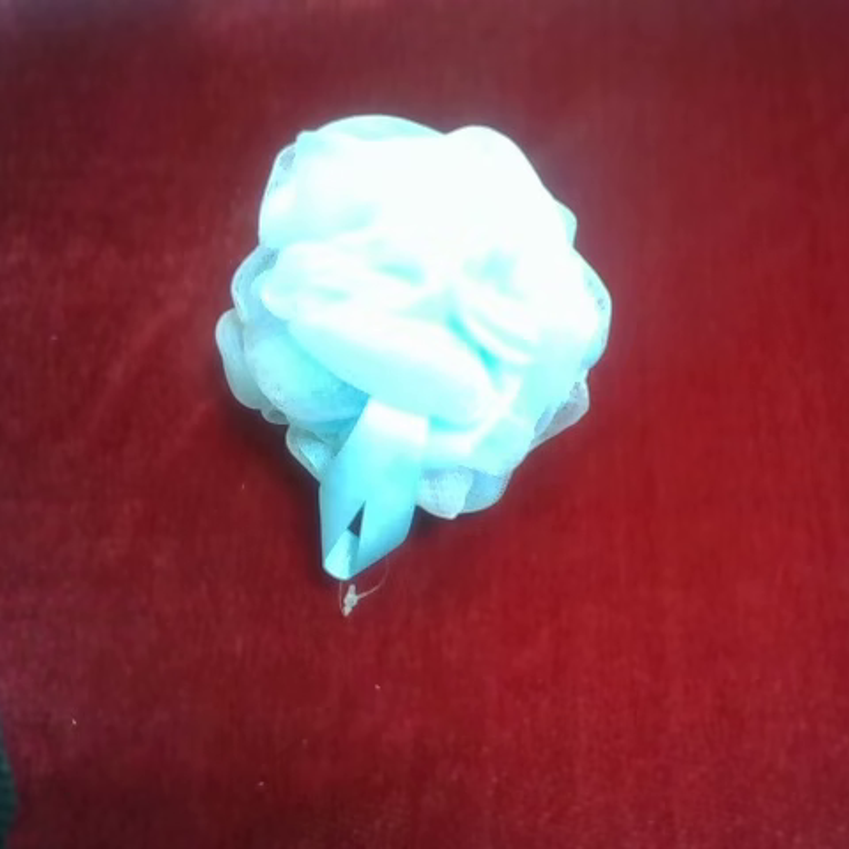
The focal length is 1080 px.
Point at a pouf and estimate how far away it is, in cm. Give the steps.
Pixel: (418, 310)
Endpoints: (313, 131), (501, 493)
Size in the image = √((501 − 313)² + (493 − 131)²) = 408 px
Actual size ≈ 13.7 cm
Distance from the camera = focal length × actual size / size in the image = 1080 × 13.7 / 408 = 36.3 cm
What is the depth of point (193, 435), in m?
0.435
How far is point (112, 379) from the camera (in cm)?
45.2
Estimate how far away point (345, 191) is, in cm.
35.0
